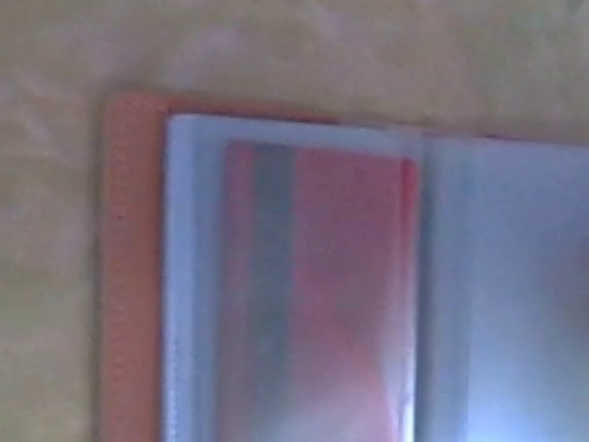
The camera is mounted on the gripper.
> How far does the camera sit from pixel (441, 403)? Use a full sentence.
Measured from the camera, pixel (441, 403) is 8.7 in away.
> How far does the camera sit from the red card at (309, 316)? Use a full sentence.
Measured from the camera, the red card at (309, 316) is 8.0 in away.
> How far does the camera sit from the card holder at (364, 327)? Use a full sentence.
Measured from the camera, the card holder at (364, 327) is 8.3 in away.
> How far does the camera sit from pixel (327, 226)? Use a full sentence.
Measured from the camera, pixel (327, 226) is 8.2 in away.
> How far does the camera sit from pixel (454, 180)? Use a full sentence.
Measured from the camera, pixel (454, 180) is 8.8 in away.
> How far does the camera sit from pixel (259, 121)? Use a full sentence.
Measured from the camera, pixel (259, 121) is 7.9 in away.
